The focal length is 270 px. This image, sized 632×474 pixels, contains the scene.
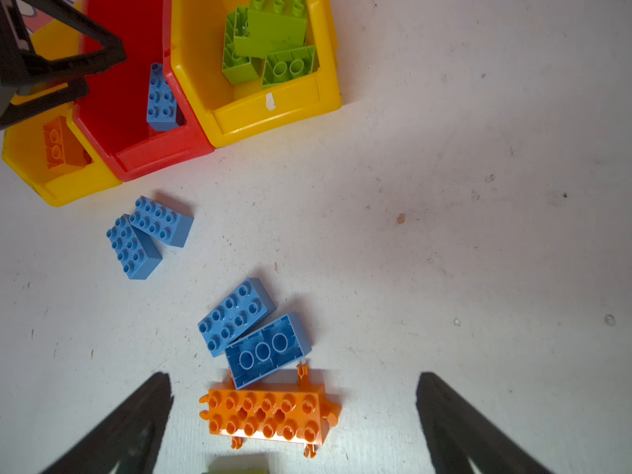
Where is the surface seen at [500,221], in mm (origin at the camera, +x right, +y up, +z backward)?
(128, 10, -199)

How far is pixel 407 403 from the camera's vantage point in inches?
7.65

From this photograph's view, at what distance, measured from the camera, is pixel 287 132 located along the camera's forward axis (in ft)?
0.847

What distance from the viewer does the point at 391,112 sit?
0.767 feet

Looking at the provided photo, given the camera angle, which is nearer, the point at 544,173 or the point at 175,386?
the point at 544,173

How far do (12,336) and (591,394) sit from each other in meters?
0.589

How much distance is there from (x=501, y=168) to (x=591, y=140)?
52 millimetres

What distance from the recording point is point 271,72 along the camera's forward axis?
246 mm

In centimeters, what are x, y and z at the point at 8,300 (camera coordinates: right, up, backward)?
(-43.1, -8.3, -33.4)

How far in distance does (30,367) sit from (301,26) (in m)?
0.475

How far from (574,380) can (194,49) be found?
35.2 cm

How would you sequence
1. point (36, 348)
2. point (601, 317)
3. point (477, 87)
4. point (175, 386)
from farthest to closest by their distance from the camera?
point (36, 348) → point (175, 386) → point (477, 87) → point (601, 317)

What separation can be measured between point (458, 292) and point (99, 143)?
0.344 m

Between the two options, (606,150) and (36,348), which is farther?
(36,348)

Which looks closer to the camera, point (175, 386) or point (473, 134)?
point (473, 134)

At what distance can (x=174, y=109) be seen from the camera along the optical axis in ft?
0.873

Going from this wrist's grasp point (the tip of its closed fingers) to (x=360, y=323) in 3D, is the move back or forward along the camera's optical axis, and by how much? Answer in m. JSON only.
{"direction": "forward", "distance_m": 0.116}

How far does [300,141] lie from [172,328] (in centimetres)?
21.4

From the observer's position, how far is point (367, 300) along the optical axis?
21.3 cm

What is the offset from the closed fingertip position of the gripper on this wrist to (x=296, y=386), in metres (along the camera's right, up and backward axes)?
(-0.009, -0.061, -0.116)

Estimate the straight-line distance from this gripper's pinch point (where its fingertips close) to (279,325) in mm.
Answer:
124

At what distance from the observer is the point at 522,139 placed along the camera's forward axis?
0.671 feet

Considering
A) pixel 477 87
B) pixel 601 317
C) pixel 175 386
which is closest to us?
pixel 601 317

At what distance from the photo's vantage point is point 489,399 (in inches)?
7.21

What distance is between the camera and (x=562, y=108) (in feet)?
0.661

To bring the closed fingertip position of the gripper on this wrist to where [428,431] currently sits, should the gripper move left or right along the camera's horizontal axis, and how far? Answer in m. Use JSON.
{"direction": "right", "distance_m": 0.045}

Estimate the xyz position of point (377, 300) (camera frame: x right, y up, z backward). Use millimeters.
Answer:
(46, -46, -211)
